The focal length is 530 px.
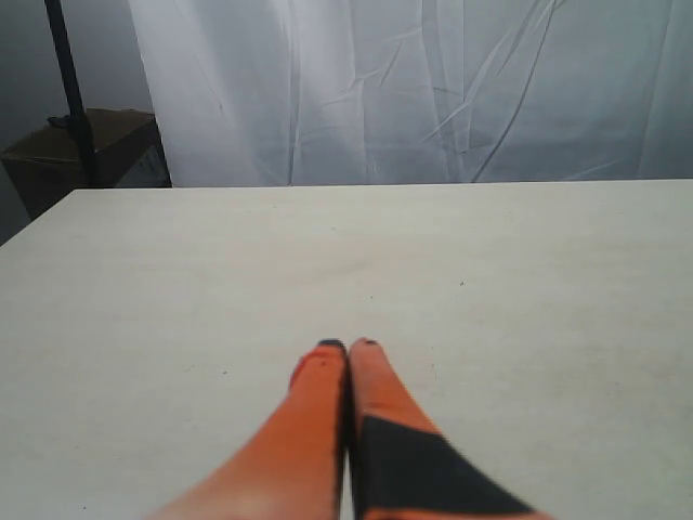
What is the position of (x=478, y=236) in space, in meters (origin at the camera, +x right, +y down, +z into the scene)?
(0.140, 0.000, 0.565)

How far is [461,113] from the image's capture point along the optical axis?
2.595 ft

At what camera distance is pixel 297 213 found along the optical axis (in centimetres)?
62.9

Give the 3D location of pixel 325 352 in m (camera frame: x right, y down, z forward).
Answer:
(-0.004, 0.024, 0.109)

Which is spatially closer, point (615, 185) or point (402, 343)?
point (402, 343)

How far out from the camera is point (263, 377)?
38.9 centimetres

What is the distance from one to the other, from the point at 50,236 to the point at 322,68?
1.352 ft

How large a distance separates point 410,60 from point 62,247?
50.7 cm

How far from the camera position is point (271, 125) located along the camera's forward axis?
0.794 meters

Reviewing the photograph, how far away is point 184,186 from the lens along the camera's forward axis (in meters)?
0.841

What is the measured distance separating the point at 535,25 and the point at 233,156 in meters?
0.466

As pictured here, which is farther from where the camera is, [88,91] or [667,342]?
[88,91]

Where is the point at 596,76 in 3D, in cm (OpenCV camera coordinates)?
(34.9, -22.3, 75.1)

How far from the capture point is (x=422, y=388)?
0.374 metres

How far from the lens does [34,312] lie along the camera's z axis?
0.468m

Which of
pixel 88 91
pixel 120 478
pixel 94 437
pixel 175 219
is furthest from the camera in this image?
pixel 88 91

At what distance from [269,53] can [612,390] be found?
598 mm

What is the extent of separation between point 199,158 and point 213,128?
0.055 meters

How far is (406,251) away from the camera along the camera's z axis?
54.2cm

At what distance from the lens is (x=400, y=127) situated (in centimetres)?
80.3

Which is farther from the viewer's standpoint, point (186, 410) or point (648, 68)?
point (648, 68)

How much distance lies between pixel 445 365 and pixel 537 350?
0.238 feet

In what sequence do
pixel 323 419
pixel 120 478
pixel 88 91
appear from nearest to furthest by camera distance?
pixel 323 419, pixel 120 478, pixel 88 91
